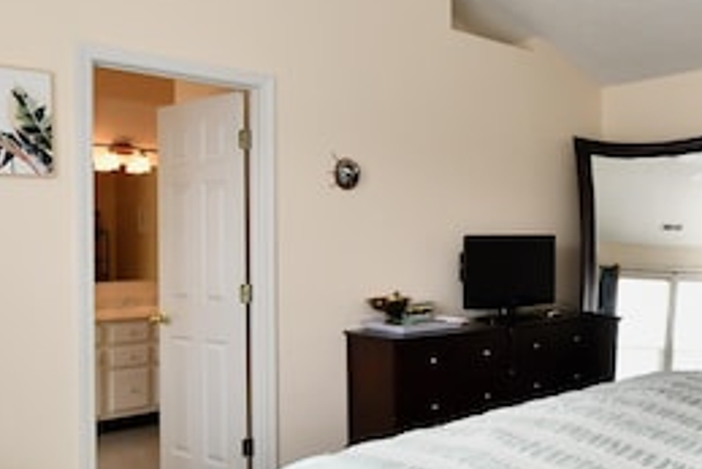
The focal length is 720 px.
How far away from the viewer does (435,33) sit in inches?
164

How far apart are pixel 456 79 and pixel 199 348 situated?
206 centimetres

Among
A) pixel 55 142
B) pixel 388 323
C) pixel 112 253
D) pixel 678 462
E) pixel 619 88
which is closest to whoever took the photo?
pixel 678 462

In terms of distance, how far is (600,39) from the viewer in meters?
4.40

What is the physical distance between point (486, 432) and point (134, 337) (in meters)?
4.06

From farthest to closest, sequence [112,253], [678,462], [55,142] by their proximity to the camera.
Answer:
[112,253]
[55,142]
[678,462]

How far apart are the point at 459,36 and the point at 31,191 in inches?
93.5

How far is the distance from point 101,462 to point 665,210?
3.81m

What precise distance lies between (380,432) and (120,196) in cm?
330

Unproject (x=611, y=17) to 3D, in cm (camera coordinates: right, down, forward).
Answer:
(158, -130, 413)

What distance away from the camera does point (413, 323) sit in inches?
148

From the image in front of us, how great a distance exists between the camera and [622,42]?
4339 millimetres

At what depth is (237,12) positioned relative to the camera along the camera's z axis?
356 cm

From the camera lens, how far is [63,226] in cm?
317

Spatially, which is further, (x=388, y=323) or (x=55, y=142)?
(x=388, y=323)

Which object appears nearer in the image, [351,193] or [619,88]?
[351,193]

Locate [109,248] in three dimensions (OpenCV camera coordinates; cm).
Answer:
(-170, 11, 600)

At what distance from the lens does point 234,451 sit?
374 cm

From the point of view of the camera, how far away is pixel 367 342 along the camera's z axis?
3.70 meters

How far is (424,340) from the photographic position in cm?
361

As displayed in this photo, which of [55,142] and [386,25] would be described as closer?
[55,142]

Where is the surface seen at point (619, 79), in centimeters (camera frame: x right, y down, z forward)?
(190, -109, 480)

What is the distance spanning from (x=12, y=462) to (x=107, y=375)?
2.38m
